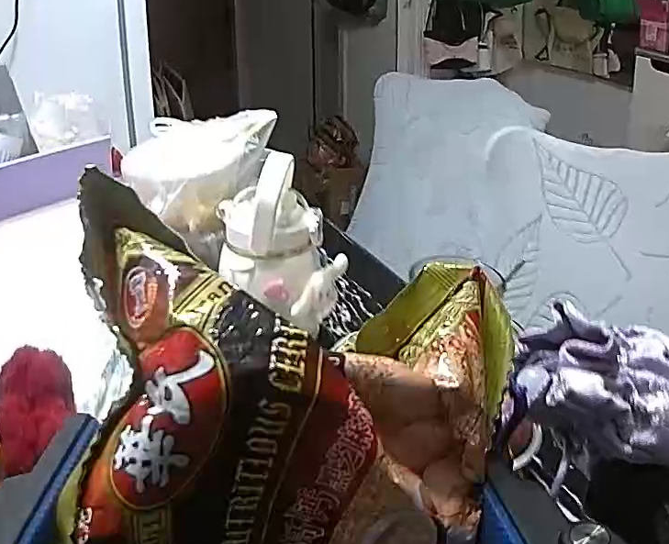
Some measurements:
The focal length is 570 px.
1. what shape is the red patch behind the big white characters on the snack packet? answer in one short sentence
it's an oval.
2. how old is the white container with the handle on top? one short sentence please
i can't tell how old it is from a photo.
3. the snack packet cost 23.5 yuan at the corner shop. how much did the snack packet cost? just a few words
23.5 yuan
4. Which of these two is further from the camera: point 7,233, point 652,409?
point 7,233
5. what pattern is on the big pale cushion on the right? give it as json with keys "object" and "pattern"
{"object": "pale cushion", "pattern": "leaf outlines"}
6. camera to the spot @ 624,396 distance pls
10.8cm
